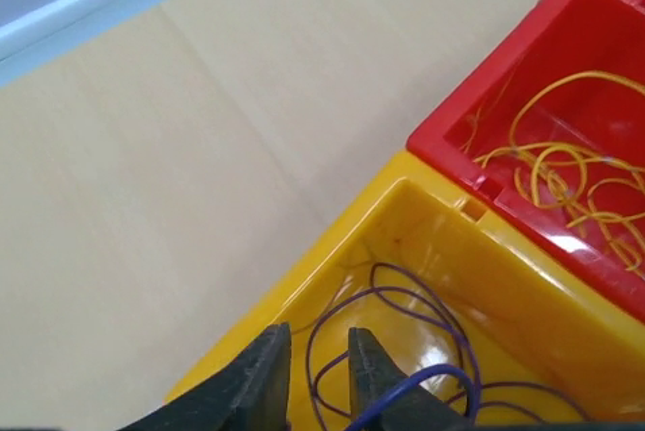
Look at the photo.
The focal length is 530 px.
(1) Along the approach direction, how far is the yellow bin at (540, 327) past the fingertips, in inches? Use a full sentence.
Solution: The forward offset of the yellow bin at (540, 327) from the gripper's fingertips along the gripper's axis is 1.2 in.
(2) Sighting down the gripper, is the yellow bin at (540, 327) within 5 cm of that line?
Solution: No
